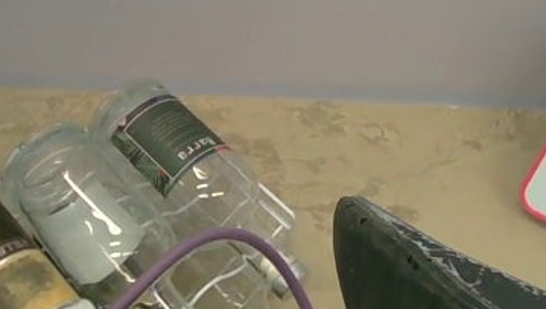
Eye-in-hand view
**Question:** whether the surface at (x=14, y=162) is farther from the viewer than the surface at (x=423, y=31)
Answer yes or no.
**Answer:** No.

**Question:** whether the surface at (x=22, y=96) is farther from the viewer than the surface at (x=171, y=191)
Answer yes or no.
**Answer:** Yes.

**Question:** whether the surface at (x=57, y=171) is farther from the viewer than the surface at (x=463, y=117)
Answer yes or no.
**Answer:** No.

**Question:** Tell me the distance between the surface at (x=423, y=31) and the surface at (x=171, y=191). I need it in centimetres. Use a full sentence.
**Answer:** The distance of the surface at (x=423, y=31) from the surface at (x=171, y=191) is about 44.4 cm.

**Question:** Please tell me the depth of the surface at (x=230, y=286) as seen from the camera. I need it in centimetres. Tell me briefly.
**Answer:** The scene depth at the surface at (x=230, y=286) is 58.9 cm.

